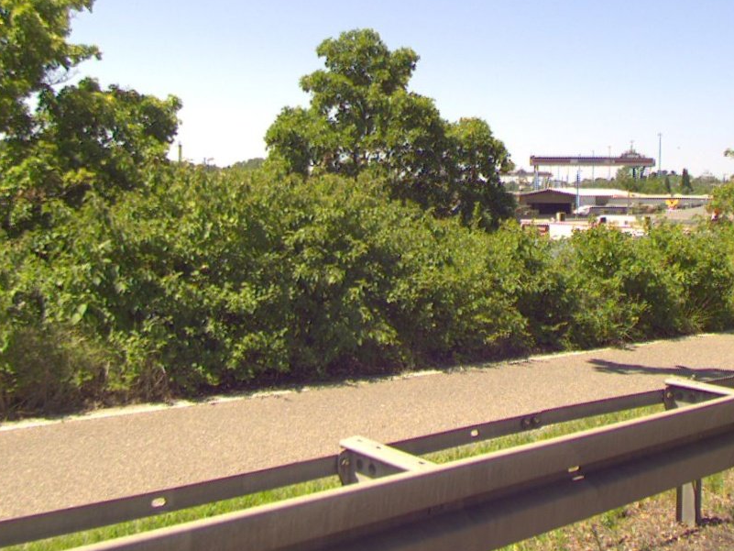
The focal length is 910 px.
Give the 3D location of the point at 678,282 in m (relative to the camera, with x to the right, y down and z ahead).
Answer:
(3.90, 0.09, 11.46)

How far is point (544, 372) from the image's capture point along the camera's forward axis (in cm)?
803

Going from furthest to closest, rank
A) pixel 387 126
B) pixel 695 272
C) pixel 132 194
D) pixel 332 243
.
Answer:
pixel 387 126 > pixel 695 272 > pixel 332 243 > pixel 132 194

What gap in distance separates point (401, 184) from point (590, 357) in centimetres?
968

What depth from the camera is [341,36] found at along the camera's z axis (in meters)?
16.5

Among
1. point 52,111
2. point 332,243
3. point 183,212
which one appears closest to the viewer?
point 183,212

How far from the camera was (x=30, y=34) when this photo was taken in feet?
24.7

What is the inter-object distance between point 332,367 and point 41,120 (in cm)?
465

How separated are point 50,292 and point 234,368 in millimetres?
1446

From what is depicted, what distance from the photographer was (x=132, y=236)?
6.60 metres

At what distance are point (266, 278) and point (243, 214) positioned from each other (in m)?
0.53

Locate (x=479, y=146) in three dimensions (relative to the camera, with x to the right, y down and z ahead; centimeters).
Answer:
(226, -250, 1823)

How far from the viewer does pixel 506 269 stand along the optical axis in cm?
940

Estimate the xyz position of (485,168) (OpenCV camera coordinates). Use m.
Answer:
(2.31, -2.02, 17.73)

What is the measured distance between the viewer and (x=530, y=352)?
905cm

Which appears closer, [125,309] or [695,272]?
[125,309]

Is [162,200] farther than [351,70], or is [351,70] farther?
[351,70]

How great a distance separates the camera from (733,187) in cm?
2362

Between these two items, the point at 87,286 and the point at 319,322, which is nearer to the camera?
the point at 87,286

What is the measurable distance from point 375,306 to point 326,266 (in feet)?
2.20

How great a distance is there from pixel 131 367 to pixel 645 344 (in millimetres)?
5937

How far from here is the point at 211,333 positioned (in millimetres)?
6781

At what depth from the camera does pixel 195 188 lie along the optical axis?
7055 millimetres
